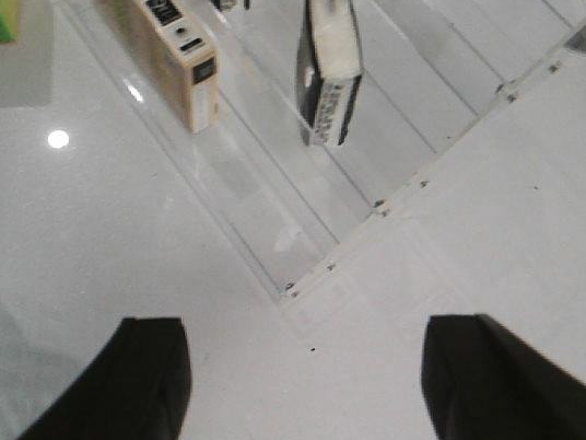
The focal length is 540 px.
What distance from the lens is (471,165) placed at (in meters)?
0.433

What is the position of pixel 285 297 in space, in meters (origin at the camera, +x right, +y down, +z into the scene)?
(-0.005, 0.053, 0.374)

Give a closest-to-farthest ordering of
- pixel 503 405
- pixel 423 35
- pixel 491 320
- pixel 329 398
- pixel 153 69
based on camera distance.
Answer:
pixel 503 405 < pixel 491 320 < pixel 329 398 < pixel 153 69 < pixel 423 35

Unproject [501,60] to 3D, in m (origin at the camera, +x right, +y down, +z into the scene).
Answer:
(0.184, -0.140, 0.475)

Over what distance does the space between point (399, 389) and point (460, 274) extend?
0.097m

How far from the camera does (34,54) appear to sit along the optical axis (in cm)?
41.6

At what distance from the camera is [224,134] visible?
0.414 metres

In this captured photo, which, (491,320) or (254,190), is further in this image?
(254,190)

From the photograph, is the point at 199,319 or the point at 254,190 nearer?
the point at 199,319

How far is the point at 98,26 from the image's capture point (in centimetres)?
42.9

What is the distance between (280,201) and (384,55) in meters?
0.166

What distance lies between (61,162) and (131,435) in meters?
0.350

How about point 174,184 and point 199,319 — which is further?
point 174,184

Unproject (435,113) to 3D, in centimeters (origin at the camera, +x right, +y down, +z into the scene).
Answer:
(11.9, -8.9, 44.7)

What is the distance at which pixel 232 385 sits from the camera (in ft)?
1.153

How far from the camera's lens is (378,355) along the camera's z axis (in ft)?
1.216

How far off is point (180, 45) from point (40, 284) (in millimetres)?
180

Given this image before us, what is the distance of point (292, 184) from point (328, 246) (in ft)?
0.181

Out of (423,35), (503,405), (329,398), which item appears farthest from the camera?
(423,35)

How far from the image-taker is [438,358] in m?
0.103

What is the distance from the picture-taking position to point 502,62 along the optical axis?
1.559 feet

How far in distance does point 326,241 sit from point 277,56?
164 mm

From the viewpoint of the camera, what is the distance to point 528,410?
0.272 ft
